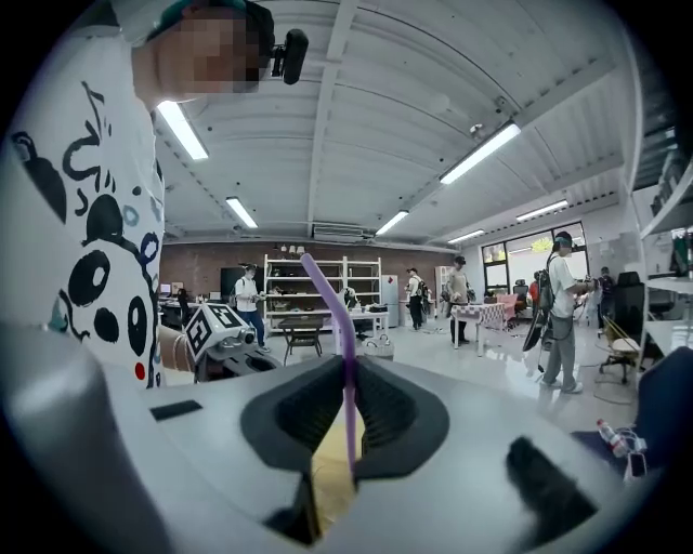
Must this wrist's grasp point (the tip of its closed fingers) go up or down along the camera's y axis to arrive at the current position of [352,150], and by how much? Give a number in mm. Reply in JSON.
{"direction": "up", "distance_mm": 1777}

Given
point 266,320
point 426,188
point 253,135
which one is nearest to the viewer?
point 253,135

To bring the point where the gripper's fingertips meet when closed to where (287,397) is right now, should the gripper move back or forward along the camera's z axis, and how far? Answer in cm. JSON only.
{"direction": "back", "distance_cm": 4.6}

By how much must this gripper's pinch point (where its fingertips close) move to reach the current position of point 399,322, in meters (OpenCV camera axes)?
(1.533, 1.375, 4.723)

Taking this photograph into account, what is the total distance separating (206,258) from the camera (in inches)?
157.19

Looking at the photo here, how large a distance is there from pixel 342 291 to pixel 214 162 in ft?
10.614

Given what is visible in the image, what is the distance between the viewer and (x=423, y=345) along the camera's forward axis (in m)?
2.946

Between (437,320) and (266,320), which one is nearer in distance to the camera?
(266,320)

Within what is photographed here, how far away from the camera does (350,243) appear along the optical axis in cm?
490.6

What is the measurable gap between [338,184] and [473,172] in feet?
7.660

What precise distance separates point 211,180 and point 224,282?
2.788 meters

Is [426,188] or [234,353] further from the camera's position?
[426,188]

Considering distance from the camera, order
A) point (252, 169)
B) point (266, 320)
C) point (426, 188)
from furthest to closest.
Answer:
1. point (266, 320)
2. point (426, 188)
3. point (252, 169)

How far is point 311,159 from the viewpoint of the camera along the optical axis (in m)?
2.041

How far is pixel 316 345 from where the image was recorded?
243.9 centimetres

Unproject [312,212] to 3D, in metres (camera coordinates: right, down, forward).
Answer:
(-0.785, -1.361, 3.289)

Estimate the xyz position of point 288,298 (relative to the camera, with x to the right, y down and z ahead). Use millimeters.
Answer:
(-1667, 586, 4303)

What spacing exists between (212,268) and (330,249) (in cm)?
362.2

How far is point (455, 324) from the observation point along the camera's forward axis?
2.606 meters

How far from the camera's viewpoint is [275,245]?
4207 millimetres

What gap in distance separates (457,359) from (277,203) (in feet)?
14.704

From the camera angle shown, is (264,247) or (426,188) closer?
(426,188)

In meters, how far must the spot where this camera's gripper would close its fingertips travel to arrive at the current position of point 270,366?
0.200

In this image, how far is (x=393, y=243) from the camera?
15.975 feet

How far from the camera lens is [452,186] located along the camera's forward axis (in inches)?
98.81

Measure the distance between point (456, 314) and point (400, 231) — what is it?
10.046ft

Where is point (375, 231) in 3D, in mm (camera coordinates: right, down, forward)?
(742, -1323, 4595)
